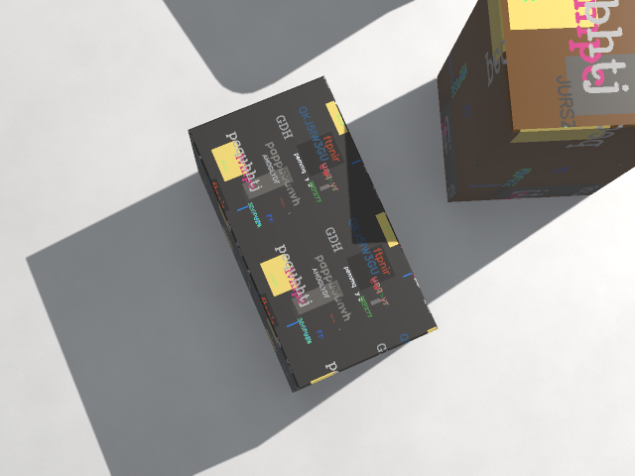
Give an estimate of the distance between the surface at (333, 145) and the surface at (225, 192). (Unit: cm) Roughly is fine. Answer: 5 cm
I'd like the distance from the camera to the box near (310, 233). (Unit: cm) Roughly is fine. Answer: 43 cm
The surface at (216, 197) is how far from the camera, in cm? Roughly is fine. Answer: 43 cm
